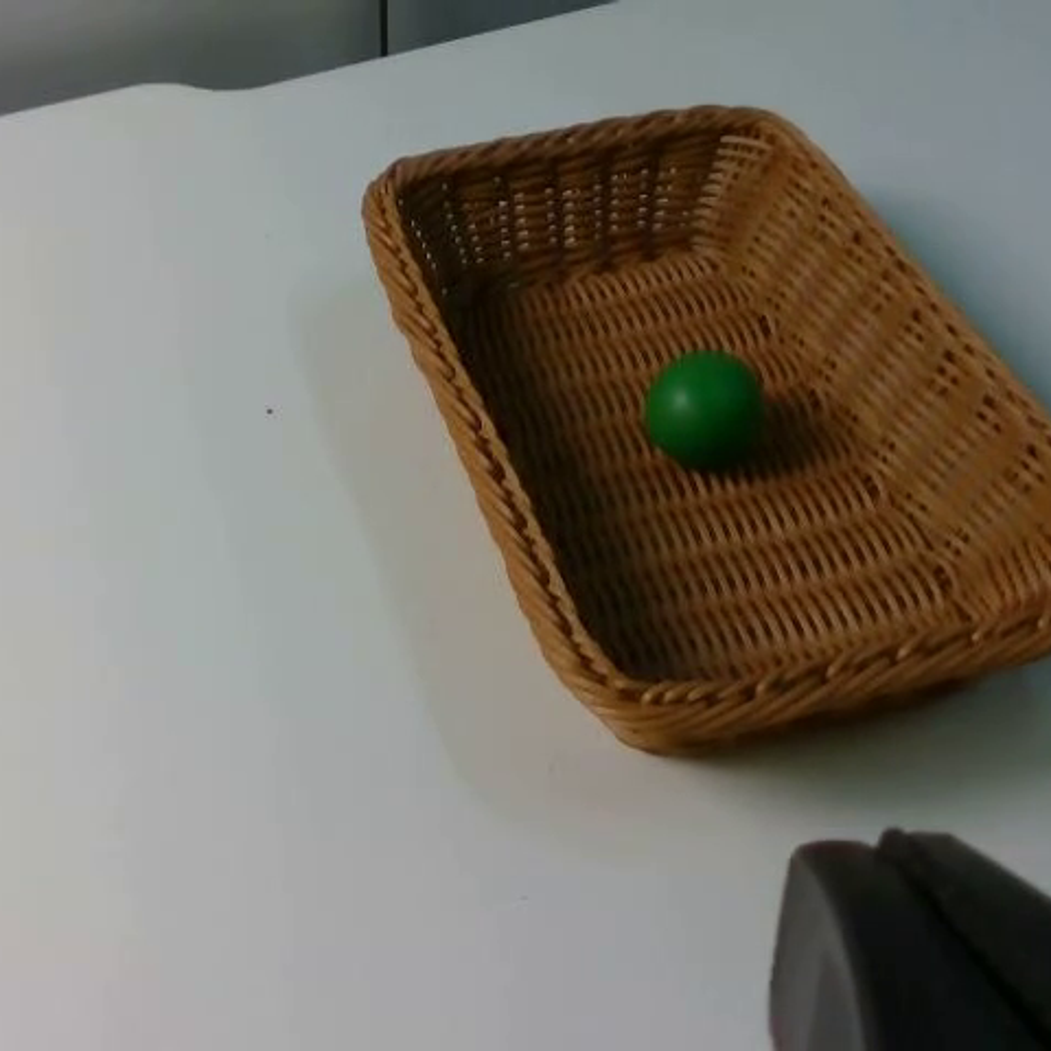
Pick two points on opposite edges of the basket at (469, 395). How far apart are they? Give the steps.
True span ~ 19.6 cm
Edges: (473, 489), (970, 326)
Span in the image = sqrt((970 - 473)**2 + (489 - 326)**2) = 523 px
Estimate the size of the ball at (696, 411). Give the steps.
True span ~ 4.5 cm
Edges: (642, 411), (765, 411)
Span in the image = 765 - 642 = 123 px
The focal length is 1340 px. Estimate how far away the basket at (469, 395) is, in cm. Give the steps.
Distance = focal length * true span / span in the image = 1340 * 19.6 / 523 = 50.2 cm
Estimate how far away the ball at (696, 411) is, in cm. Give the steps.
Distance = focal length * true span / span in the image = 1340 * 4.5 / 123 = 49.0 cm
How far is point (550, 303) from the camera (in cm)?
59.4
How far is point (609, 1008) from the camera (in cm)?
39.7
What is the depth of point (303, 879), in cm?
42.8
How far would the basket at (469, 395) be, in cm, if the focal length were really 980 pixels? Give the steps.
Distance = focal length * true span / span in the image = 980 * 19.6 / 523 = 36.7 cm
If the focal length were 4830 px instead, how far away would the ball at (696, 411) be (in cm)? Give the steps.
Distance = focal length * true span / span in the image = 4830 * 4.5 / 123 = 176.7 cm
